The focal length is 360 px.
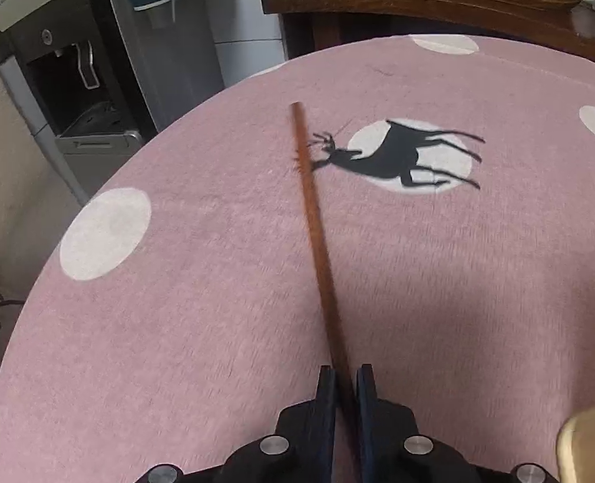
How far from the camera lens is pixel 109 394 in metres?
0.13

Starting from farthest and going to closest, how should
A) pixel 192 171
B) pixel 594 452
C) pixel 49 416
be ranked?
pixel 192 171 → pixel 49 416 → pixel 594 452

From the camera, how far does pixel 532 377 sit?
0.11m

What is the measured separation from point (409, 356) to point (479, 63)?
0.28 metres

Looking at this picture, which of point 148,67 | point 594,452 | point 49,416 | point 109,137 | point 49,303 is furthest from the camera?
point 109,137

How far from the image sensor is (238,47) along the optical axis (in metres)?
0.71

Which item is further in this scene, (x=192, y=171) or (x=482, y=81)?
(x=482, y=81)

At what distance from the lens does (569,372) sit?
0.344ft

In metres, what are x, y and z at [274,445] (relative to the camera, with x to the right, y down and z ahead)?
(-0.007, 0.047, 0.075)

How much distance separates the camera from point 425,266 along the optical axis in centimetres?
14.7

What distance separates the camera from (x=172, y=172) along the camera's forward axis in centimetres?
21.7

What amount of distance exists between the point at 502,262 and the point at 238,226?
126 millimetres

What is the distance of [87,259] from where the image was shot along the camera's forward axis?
0.606 ft

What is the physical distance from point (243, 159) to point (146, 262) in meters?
0.08

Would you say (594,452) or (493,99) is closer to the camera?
(594,452)

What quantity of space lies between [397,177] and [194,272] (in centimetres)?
11.2

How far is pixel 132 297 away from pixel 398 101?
8.04 inches

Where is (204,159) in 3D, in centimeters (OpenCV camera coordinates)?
(-5.9, -5.2, 21.9)

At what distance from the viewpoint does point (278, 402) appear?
4.77 inches

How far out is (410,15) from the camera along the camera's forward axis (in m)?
0.47

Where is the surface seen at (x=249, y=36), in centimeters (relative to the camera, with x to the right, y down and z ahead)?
(-11.4, -43.8, 67.9)

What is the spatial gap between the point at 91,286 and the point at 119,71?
0.51 metres

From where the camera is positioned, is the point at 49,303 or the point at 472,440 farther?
the point at 49,303
